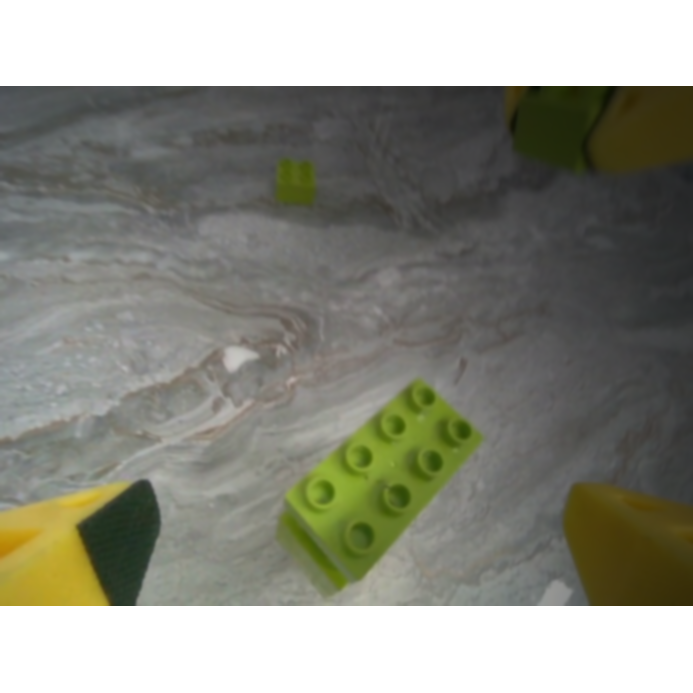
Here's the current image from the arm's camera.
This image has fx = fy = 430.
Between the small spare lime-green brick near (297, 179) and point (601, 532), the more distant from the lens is the small spare lime-green brick near (297, 179).
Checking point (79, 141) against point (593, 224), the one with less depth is point (79, 141).
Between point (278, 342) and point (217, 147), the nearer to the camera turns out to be point (278, 342).
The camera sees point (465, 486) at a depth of 24.6 cm.
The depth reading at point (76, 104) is 37.6 cm.
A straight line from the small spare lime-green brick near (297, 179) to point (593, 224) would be 30.3 cm long.
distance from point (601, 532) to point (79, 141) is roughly 43.6 cm
